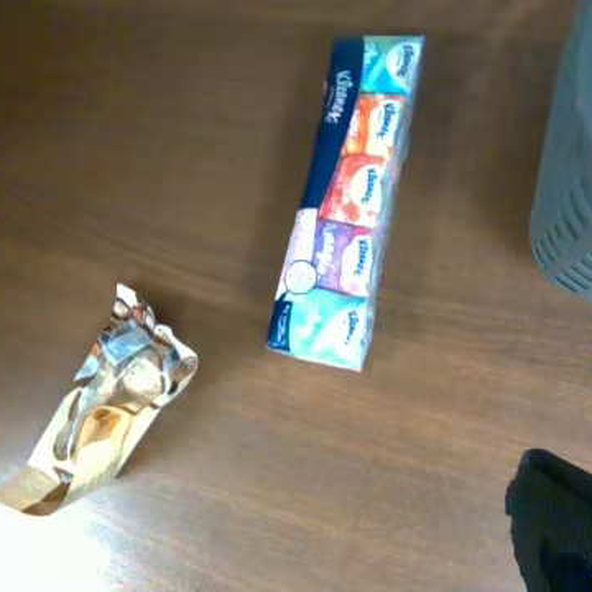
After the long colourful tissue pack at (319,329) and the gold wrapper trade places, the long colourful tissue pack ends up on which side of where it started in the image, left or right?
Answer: left
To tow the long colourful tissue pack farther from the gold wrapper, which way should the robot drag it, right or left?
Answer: right
